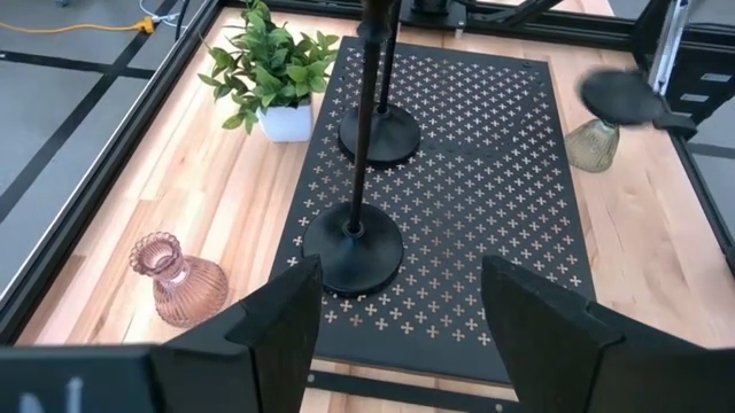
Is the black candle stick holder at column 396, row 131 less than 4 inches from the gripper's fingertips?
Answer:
no
